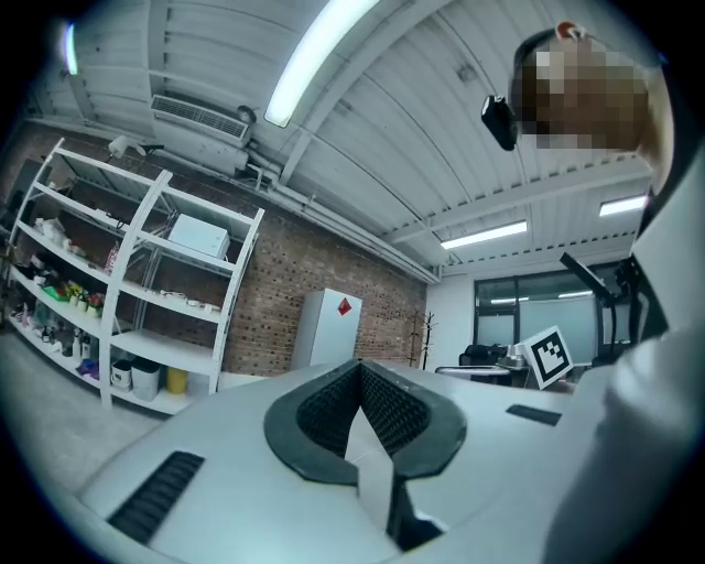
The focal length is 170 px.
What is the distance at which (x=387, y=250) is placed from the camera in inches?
112.56

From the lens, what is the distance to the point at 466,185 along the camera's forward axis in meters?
1.602

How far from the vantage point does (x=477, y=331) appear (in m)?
3.149

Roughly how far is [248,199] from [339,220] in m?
1.256

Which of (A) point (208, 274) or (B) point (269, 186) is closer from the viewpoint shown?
(A) point (208, 274)

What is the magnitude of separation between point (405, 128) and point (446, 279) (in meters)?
3.526

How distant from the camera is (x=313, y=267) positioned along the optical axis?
2.325 m

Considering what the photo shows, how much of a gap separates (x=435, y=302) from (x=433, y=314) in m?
0.414

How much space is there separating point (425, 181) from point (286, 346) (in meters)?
2.679

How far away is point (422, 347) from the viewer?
3695 millimetres

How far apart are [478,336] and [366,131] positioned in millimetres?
4205

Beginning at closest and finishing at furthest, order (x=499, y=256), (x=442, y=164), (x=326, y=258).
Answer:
(x=442, y=164), (x=326, y=258), (x=499, y=256)

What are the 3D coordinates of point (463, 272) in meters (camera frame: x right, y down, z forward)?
(2.504, -0.174, 3.447)

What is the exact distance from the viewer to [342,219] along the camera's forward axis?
2171 mm

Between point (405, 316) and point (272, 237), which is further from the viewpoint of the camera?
point (405, 316)

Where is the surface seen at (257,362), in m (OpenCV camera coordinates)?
(-1.175, 1.000, 1.710)

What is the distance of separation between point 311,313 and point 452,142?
2.300 metres

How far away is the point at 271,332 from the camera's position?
187.5 centimetres

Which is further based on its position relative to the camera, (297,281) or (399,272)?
(399,272)

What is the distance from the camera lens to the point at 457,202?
1.892 metres

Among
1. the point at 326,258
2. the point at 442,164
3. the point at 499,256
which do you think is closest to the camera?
the point at 442,164

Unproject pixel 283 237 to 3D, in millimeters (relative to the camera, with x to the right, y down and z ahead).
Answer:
(-956, -576, 2093)

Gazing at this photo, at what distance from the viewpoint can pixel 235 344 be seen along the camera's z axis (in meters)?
1.593
